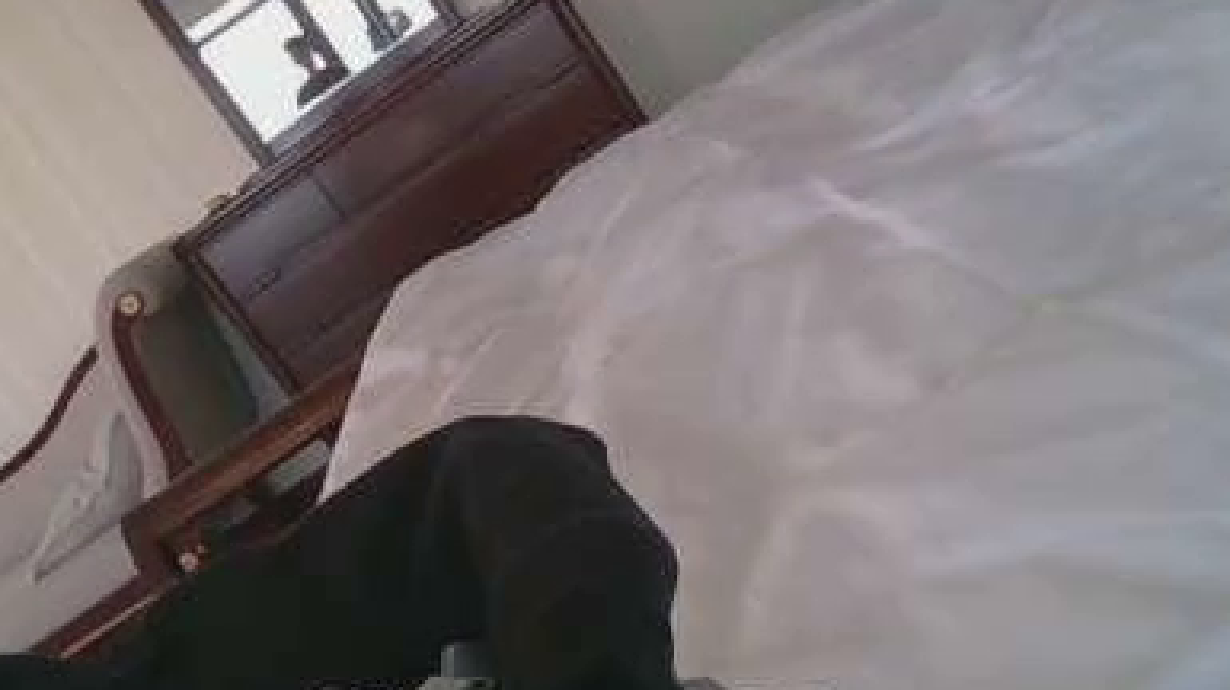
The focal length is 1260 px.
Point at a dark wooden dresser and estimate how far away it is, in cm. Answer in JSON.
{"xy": [452, 148], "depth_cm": 307.8}
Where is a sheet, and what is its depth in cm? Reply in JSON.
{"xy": [1049, 340], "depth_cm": 47.7}
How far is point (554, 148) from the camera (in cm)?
307.8
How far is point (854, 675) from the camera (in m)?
0.388
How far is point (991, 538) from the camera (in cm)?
39.6
